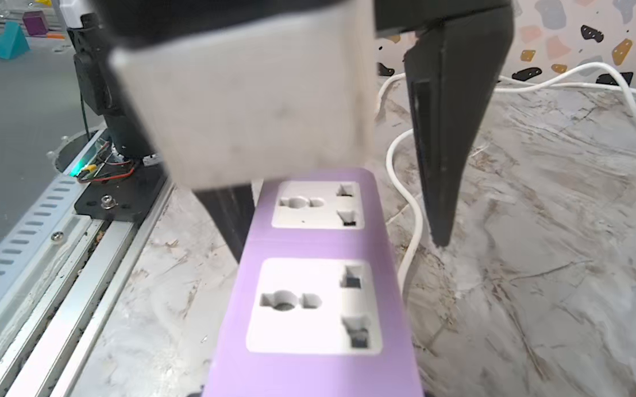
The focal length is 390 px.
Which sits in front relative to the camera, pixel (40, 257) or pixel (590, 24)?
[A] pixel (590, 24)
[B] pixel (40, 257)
B
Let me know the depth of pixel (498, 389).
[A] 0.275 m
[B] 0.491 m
A
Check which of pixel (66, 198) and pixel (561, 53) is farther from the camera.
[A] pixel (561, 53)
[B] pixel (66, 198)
A
